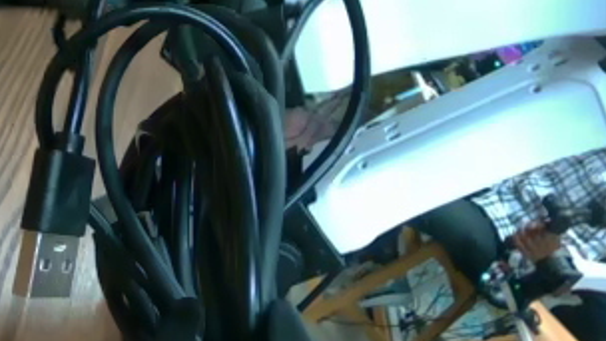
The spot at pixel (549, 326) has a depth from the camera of 176.3 cm.
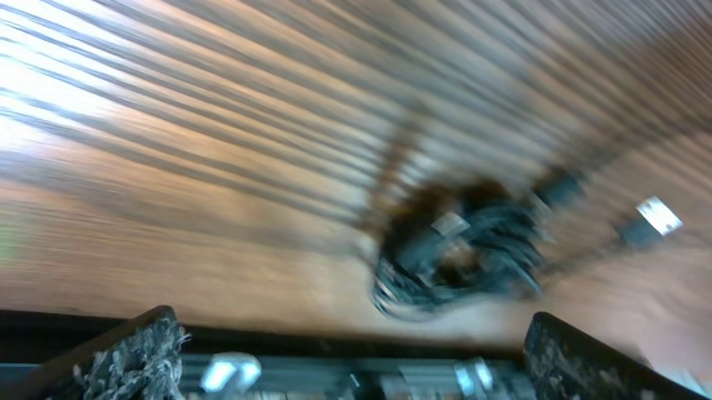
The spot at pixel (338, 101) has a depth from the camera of 13.2 cm.
